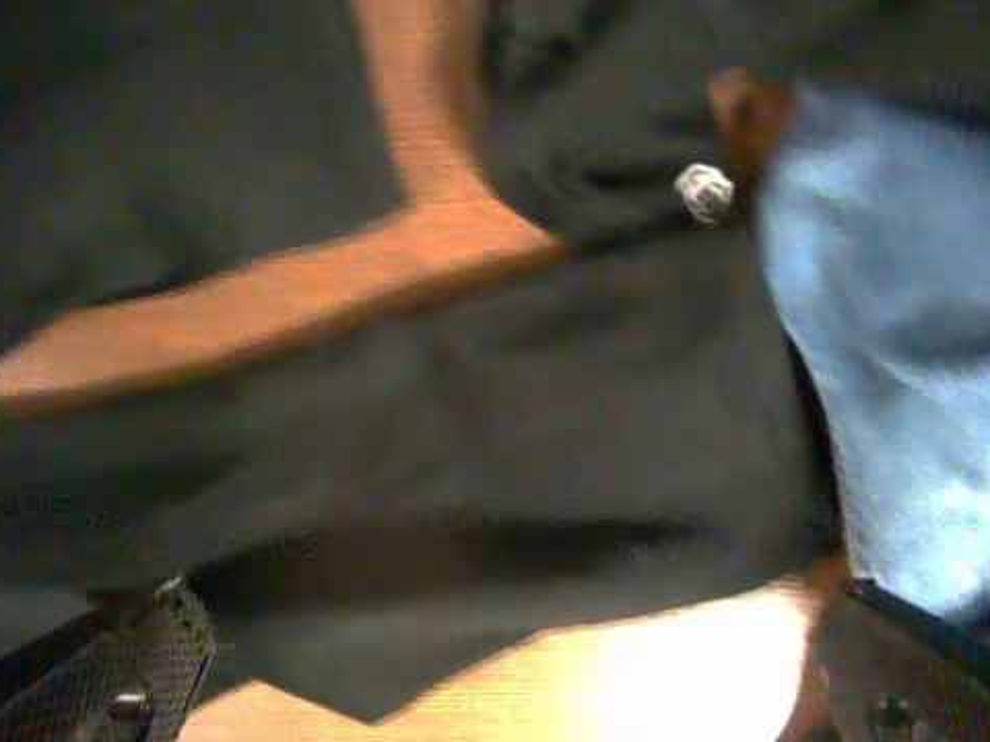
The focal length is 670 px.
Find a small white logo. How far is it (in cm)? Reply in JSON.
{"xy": [706, 186], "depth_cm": 23.1}
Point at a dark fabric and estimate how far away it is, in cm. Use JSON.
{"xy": [114, 145], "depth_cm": 24.6}
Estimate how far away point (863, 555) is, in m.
0.221
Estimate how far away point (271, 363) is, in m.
0.260
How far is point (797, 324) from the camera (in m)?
0.224
